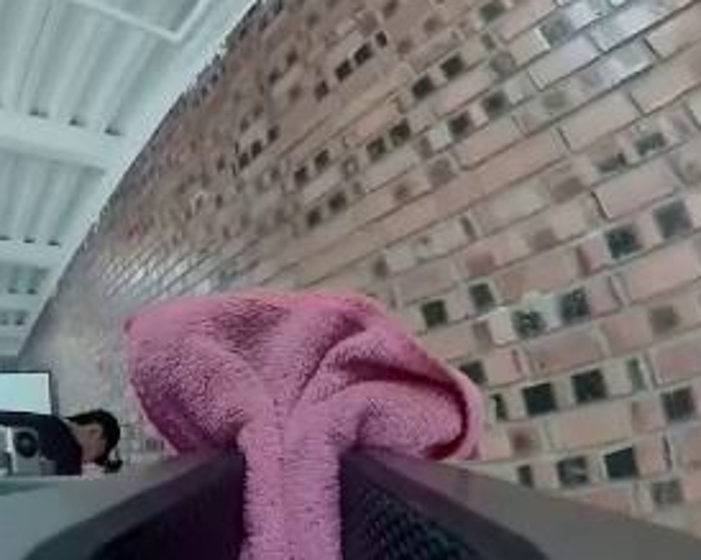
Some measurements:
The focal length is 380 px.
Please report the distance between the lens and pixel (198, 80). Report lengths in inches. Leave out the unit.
52.5
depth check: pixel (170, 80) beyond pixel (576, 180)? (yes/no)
yes
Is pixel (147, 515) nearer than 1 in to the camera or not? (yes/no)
no
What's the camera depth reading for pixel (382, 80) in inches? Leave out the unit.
31.5
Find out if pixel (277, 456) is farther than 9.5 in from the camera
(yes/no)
no
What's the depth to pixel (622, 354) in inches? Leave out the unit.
20.2
